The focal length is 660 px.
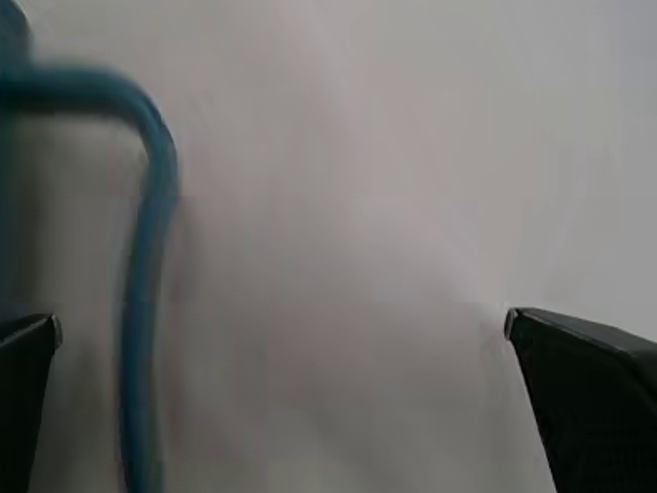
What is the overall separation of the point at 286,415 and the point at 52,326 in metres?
0.047

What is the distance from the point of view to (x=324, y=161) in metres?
0.130

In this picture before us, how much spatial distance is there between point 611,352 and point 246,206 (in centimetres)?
7.0

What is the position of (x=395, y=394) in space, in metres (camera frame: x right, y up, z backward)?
(0.012, -0.028, -0.123)

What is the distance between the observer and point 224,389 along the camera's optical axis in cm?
12.0

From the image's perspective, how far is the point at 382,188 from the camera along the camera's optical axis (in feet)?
0.427

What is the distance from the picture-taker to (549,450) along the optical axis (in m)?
0.094

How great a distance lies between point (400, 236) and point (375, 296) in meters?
0.013

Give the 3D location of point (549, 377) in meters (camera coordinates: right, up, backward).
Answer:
(0.031, -0.019, -0.095)

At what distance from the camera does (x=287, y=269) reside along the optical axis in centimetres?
12.5

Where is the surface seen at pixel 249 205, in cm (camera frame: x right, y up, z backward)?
(-1.5, 0.8, -12.6)

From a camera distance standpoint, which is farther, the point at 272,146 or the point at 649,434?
the point at 272,146

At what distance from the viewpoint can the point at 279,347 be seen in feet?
0.403

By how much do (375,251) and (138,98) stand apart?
0.053 m

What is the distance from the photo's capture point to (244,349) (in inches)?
4.79

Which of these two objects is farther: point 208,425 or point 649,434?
point 208,425

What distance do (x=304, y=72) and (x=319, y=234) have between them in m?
0.033

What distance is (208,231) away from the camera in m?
0.124

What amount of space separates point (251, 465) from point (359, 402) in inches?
0.91

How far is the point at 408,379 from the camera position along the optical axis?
0.124m
